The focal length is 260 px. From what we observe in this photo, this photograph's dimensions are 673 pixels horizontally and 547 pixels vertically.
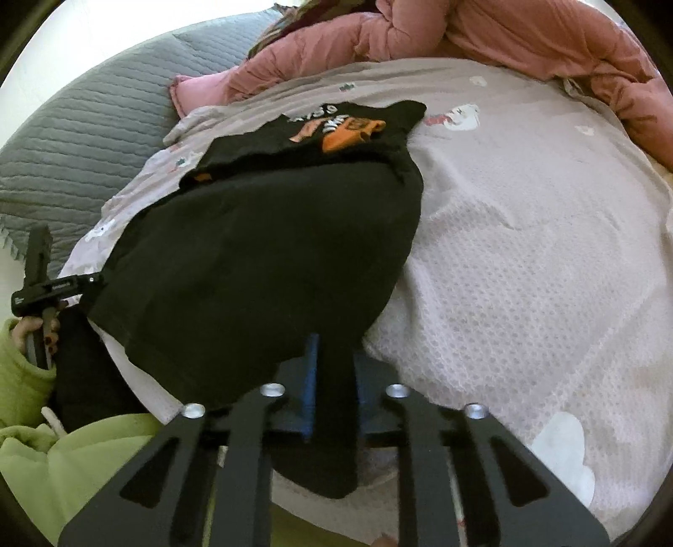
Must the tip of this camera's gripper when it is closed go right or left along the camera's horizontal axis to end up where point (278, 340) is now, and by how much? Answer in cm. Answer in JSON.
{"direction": "left", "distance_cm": 3.0}

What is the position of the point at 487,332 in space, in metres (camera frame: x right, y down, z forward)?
(0.071, 0.026, 0.102)

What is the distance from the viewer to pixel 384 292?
12.7 cm

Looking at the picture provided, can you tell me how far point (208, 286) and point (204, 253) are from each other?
3.5cm

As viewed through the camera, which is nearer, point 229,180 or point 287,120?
point 229,180

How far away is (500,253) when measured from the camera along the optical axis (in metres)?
0.13

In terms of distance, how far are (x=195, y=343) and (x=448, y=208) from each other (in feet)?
0.61

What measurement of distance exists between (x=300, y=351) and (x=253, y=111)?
0.68 metres

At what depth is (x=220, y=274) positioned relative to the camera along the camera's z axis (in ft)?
0.55

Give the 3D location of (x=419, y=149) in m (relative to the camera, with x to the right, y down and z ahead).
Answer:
(0.086, -0.130, 0.230)

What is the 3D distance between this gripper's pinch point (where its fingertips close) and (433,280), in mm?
62

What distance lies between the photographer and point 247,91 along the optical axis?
58.7 cm

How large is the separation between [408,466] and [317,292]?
99 mm

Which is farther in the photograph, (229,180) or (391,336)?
(229,180)

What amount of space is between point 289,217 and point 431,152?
0.501 ft

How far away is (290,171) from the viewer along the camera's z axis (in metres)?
0.25

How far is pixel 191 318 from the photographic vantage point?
0.505 feet

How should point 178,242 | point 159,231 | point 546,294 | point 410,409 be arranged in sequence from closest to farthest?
point 410,409
point 546,294
point 178,242
point 159,231

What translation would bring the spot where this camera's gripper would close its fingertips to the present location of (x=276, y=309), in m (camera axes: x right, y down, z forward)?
(-0.032, -0.019, 0.008)

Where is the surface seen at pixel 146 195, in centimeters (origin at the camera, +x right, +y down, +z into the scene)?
(-44.4, -19.2, 46.9)

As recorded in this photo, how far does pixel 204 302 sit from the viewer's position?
6.19 inches

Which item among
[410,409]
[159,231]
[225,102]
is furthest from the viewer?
[225,102]

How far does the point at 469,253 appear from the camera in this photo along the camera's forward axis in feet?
0.43

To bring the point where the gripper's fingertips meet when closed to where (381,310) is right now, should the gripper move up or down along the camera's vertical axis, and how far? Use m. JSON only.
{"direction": "up", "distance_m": 0.020}

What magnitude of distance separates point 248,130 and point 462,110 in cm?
42.0

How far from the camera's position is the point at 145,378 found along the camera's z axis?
152 mm
